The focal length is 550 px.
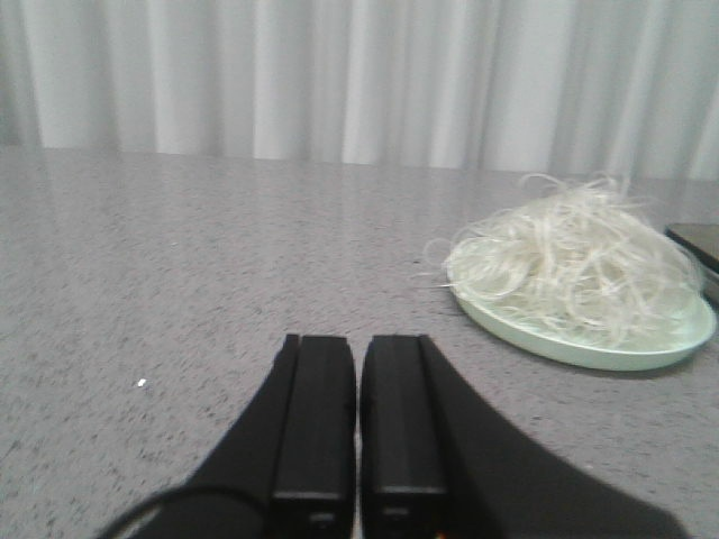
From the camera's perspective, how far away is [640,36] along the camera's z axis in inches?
29.93

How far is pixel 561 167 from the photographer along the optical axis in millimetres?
839

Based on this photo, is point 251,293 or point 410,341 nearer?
point 410,341

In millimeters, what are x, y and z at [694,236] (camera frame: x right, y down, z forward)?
(291, -7, 484)

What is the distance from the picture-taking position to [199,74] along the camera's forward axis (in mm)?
752

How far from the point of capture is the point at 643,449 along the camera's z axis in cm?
28.4

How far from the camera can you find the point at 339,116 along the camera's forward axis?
0.786m

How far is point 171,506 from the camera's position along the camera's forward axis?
6.5 centimetres

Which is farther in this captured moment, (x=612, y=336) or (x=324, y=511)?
(x=612, y=336)

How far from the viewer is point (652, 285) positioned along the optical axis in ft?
1.193

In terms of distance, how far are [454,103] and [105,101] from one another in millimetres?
485

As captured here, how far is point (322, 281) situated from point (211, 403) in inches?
6.43

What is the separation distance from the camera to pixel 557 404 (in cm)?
31.4

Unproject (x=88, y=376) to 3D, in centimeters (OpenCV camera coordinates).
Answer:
(-15.2, 7.4, 31.1)

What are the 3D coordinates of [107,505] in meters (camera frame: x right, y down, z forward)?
(-0.105, 0.109, 0.232)

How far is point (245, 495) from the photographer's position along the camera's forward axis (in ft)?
0.224

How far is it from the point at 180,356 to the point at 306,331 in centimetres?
8.1

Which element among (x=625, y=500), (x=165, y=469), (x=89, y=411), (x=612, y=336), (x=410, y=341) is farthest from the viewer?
(x=612, y=336)

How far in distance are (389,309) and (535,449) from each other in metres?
0.329

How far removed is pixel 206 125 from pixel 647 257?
0.607 metres

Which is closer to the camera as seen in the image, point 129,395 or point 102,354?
point 129,395

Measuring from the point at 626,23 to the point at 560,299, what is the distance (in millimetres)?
577

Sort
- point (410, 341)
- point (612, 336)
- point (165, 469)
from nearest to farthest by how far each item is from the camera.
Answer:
point (410, 341) < point (165, 469) < point (612, 336)
